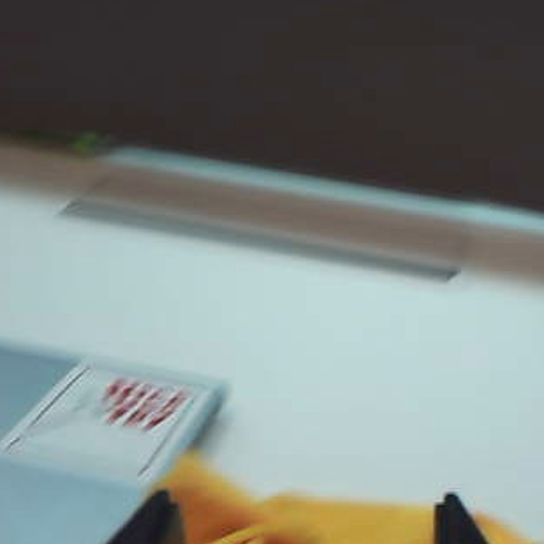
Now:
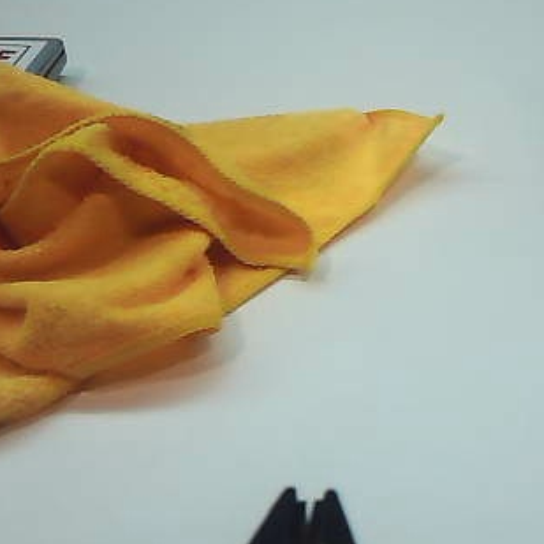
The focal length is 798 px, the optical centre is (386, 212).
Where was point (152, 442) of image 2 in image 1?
out of view
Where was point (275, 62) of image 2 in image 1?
[396, 428]
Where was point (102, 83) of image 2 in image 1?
[255, 426]
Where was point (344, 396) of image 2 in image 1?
out of view
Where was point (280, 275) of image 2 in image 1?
out of view
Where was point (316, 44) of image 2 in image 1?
[434, 411]
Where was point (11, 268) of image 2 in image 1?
out of view
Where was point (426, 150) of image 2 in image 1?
out of view
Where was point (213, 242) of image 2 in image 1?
out of view
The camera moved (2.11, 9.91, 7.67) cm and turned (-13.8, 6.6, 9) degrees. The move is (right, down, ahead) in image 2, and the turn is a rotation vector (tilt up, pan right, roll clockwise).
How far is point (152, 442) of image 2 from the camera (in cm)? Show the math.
Match in image 1: out of view, so can't triangulate
Depth by eye ≈ 24.6 cm
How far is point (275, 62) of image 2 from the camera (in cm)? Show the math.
Match in image 1: (396, 428)
Lens distortion: small
Corrected for the turn = (396, 428) rotated by (13.8, -6.6, -9) degrees = (323, 235)
Parallax in y = 235 - 62 = 173 px
Pixels from centre = 235 - 212 = 23 px
Depth = (focal length × move down - pixels from centre × move ahead) / parallax = (798 × 9.91 - 23 × 7.67) / 173 = (7908.18 - 176.41) / 173 = 7731.77 / 173 = 44.7 cm
